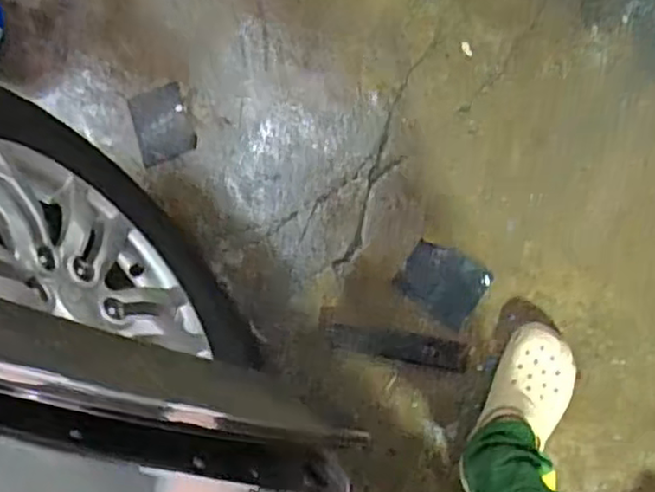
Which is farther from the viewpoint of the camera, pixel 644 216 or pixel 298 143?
pixel 298 143

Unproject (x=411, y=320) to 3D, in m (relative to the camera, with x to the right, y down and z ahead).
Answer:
(0.145, 0.129, 1.187)

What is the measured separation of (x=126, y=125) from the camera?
53.54 inches

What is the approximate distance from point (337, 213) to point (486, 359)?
361mm

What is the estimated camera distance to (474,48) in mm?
1202

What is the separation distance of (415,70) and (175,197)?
50.9 centimetres

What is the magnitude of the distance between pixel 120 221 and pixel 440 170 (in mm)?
545

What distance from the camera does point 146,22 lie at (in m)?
1.379

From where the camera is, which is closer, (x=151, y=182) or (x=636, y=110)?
(x=636, y=110)

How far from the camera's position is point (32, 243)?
35.52 inches

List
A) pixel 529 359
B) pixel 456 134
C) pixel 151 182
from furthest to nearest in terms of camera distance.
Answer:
pixel 151 182 > pixel 456 134 > pixel 529 359

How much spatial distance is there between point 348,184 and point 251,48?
327 millimetres

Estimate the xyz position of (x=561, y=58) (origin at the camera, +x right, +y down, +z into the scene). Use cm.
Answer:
(40.1, -32.0, 117.6)

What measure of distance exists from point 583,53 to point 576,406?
59.1cm

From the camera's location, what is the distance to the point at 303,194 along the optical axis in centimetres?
125.5

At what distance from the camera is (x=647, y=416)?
1.102 meters

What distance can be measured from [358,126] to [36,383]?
3.008ft

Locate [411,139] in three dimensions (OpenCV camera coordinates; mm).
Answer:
(148, -189, 1216)

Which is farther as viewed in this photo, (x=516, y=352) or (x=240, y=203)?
(x=240, y=203)

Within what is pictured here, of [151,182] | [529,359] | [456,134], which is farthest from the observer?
[151,182]

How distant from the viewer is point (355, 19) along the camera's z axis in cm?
126.8

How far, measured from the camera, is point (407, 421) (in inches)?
45.71

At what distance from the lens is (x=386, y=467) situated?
1.157 metres
